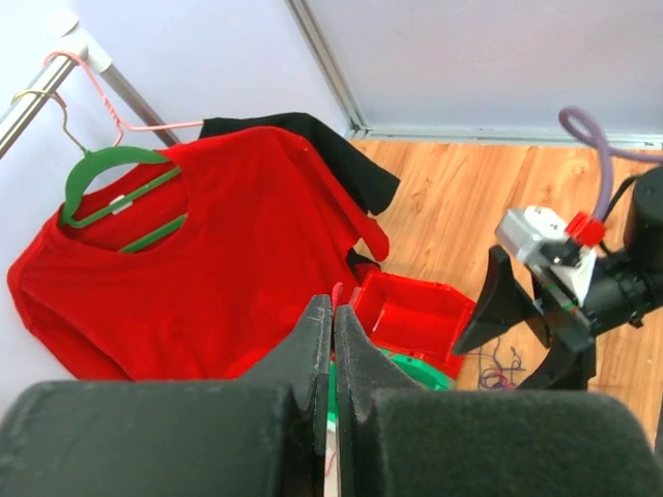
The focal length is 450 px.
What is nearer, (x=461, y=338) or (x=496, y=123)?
(x=461, y=338)

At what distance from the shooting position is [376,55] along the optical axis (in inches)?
36.44

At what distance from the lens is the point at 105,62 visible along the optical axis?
49.3cm

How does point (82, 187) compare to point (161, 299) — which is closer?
point (82, 187)

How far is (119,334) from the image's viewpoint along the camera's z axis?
25.13 inches

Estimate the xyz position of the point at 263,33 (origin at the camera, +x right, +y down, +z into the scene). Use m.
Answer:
(-0.128, -0.406, 0.845)

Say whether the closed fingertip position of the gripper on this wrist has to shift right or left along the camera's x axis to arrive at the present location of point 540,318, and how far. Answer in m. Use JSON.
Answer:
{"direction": "right", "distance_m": 0.182}

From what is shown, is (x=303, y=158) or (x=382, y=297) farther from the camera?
(x=382, y=297)

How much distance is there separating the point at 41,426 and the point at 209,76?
81.8 cm

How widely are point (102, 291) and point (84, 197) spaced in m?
0.142

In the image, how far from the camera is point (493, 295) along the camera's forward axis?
1.315 feet

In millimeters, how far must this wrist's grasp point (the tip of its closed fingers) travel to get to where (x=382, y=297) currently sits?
628

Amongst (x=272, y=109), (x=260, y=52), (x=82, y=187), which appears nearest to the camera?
(x=82, y=187)

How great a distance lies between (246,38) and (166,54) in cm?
17.5

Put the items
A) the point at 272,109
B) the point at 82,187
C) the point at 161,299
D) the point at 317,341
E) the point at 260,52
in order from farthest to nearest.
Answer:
the point at 272,109, the point at 260,52, the point at 161,299, the point at 82,187, the point at 317,341

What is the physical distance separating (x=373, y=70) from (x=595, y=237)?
0.761 metres

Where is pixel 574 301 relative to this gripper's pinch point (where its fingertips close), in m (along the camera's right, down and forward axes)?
(0.178, 0.019, 0.176)

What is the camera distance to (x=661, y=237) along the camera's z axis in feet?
0.998

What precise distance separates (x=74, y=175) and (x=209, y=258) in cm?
20.1

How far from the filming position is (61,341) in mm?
610

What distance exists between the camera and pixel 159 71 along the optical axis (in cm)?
69.2

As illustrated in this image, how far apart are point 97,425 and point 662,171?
1.272ft

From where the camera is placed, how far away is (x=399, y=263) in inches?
32.09

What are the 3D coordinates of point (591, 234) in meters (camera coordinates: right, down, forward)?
(0.179, -0.010, 0.304)

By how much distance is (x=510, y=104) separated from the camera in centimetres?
88.4

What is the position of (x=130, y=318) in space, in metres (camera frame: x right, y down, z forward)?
(-0.287, 0.100, 0.637)

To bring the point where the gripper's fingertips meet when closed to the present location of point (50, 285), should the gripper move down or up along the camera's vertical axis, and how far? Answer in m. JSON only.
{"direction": "down", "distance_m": 0.027}
